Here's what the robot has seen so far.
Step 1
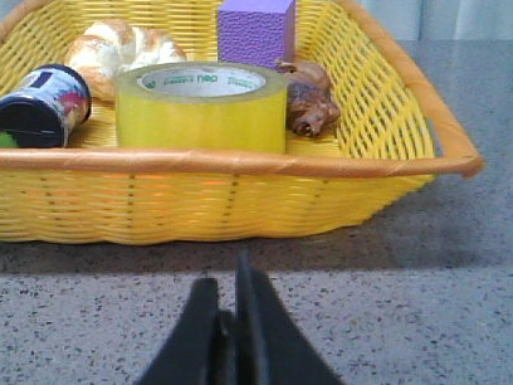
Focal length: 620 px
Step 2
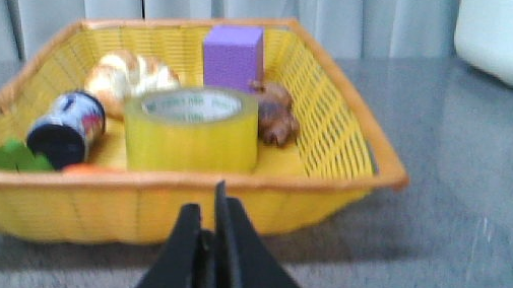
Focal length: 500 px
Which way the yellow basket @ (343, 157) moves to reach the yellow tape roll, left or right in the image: left.
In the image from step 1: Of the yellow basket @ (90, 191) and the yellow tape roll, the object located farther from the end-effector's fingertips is the yellow tape roll.
